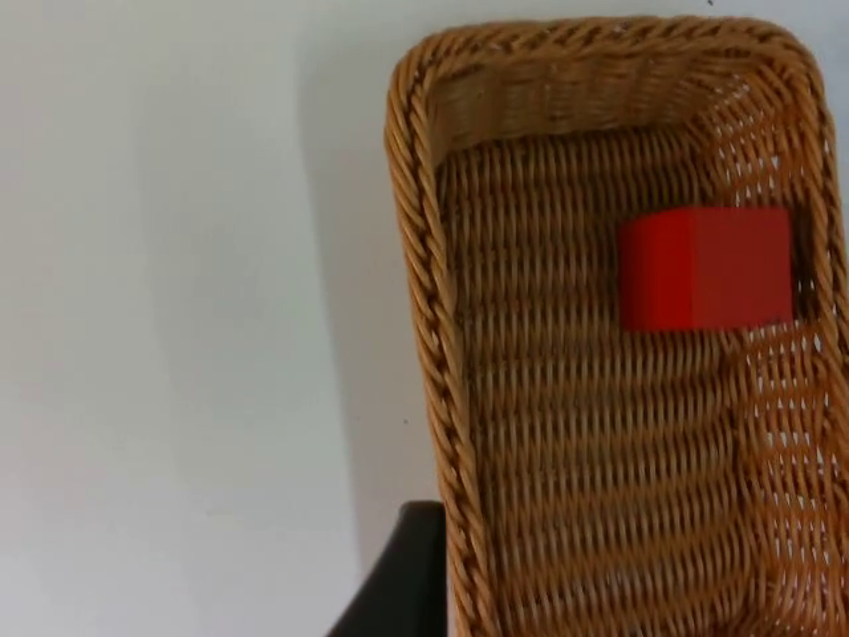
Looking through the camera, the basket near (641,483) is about 36.5 cm away.
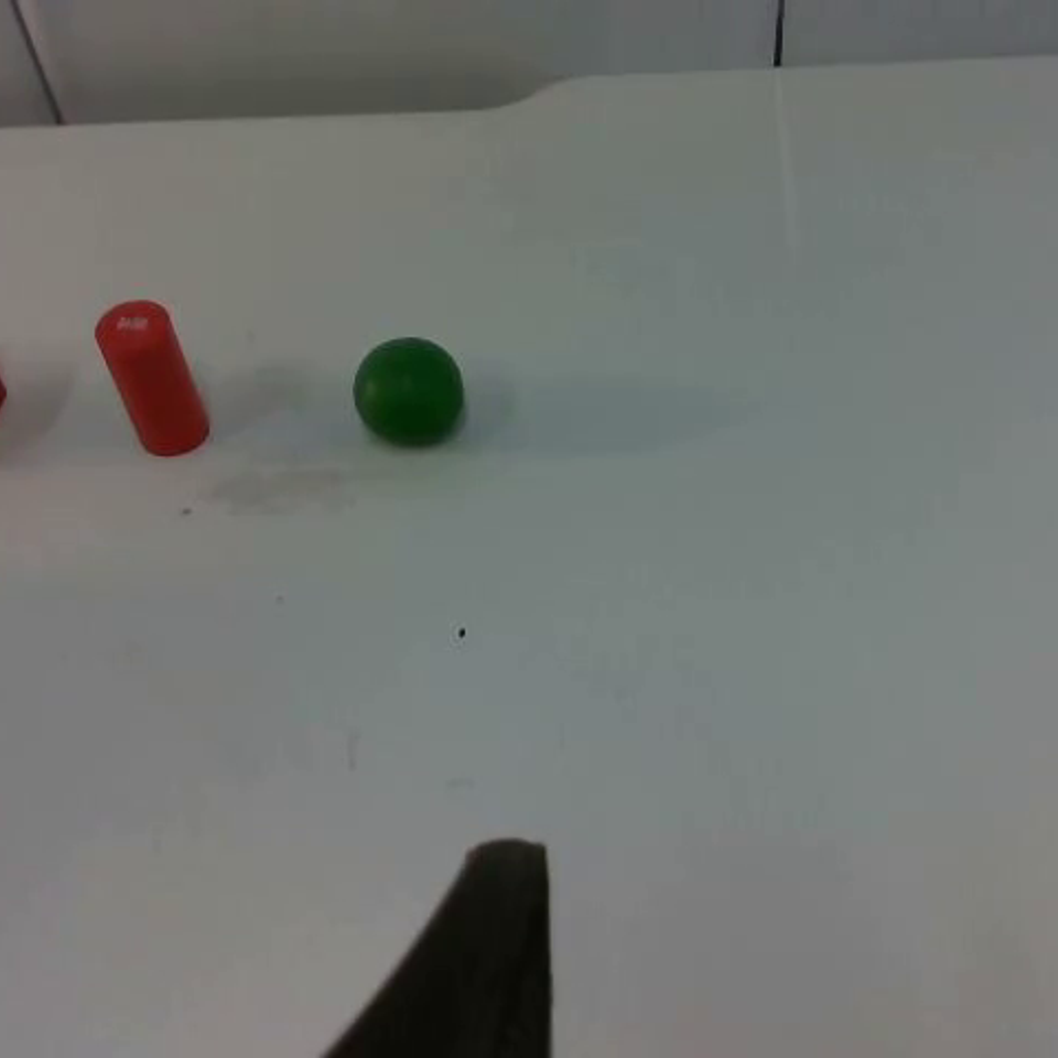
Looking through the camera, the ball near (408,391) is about 52.7 cm away.
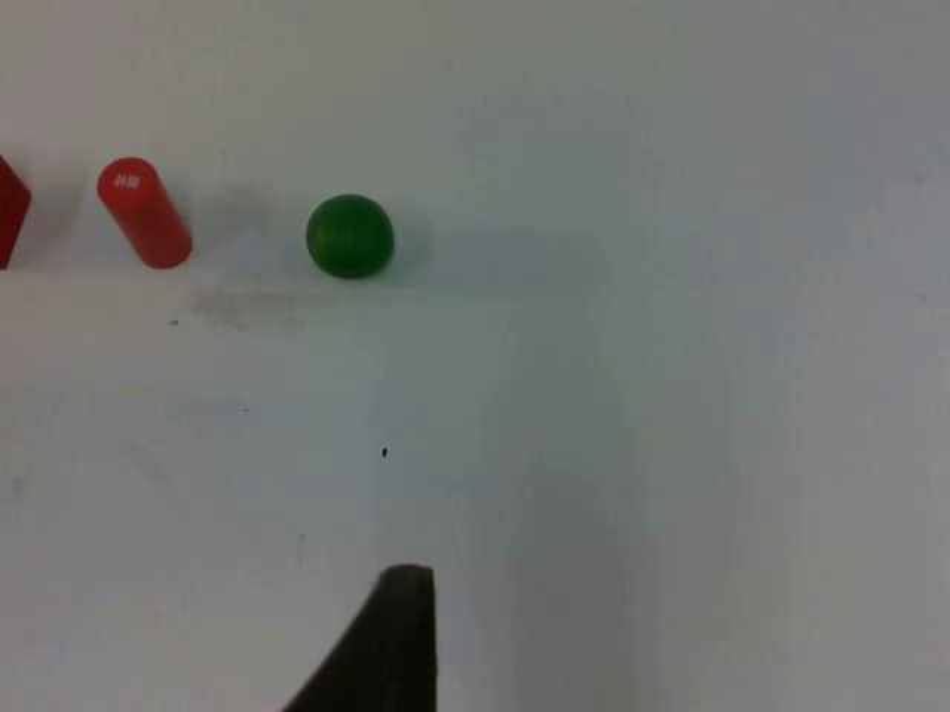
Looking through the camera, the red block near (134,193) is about 42.5 cm away.
